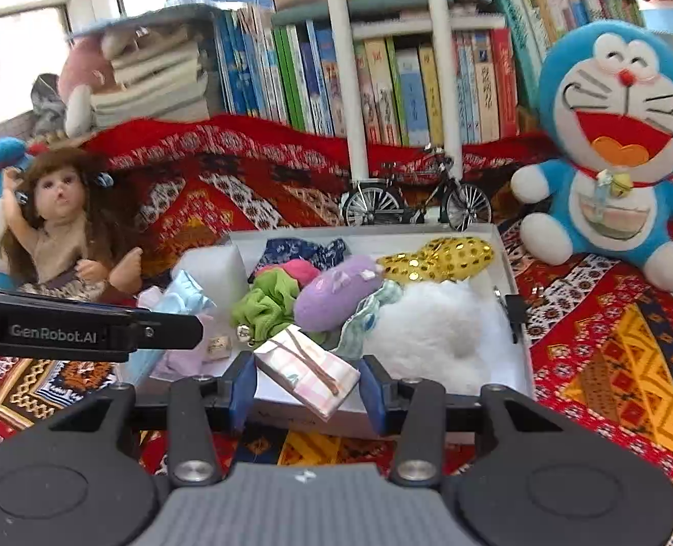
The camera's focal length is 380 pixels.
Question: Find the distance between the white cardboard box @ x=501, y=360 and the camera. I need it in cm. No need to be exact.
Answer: 24cm

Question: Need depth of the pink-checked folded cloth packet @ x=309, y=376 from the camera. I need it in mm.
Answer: 138mm

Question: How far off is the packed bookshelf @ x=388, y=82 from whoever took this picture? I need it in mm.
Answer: 408mm

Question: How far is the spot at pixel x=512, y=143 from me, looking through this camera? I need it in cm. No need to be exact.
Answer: 38cm

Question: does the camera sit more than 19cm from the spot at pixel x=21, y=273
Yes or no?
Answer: yes

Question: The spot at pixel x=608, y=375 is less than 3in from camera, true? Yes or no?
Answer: no

